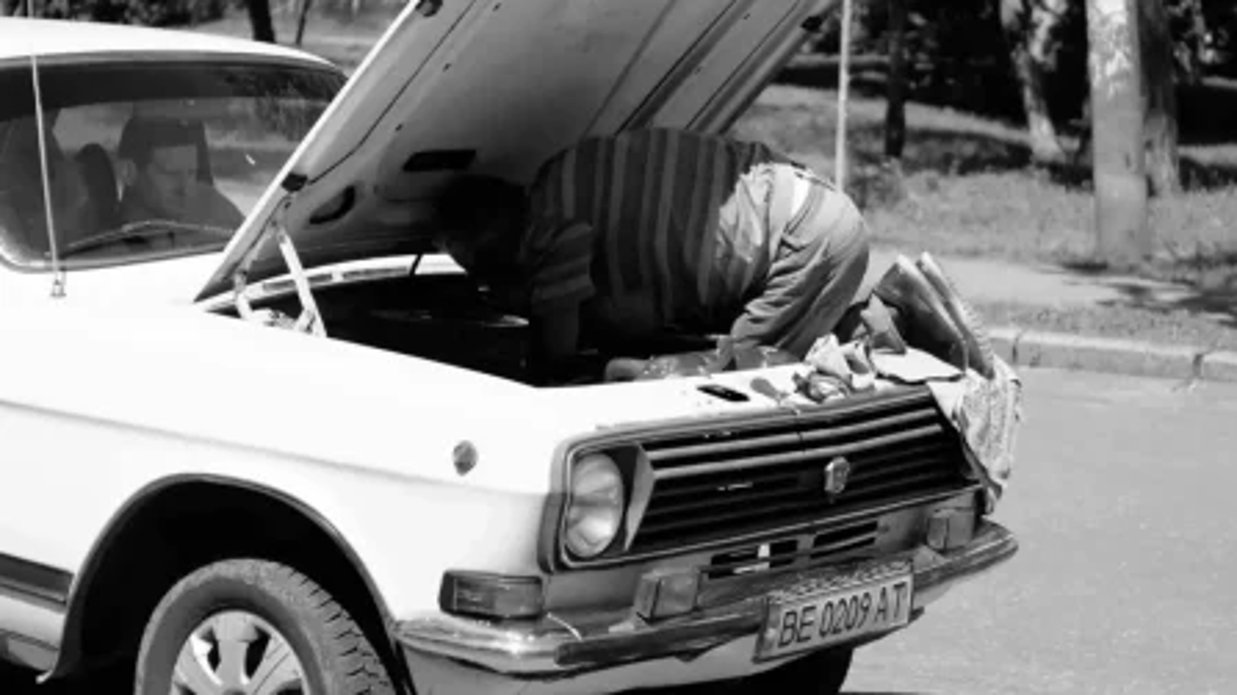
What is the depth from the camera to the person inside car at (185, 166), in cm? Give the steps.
Edges: (120, 212), (242, 212)
True size parallel to the image plane ~ 30.3 cm
Apparent size = 242 - 120 = 122 px
Focal length ~ 2290 px
Distance = focal length * true size / apparent size = 2290 * 30.3 / 122 = 568.7 cm
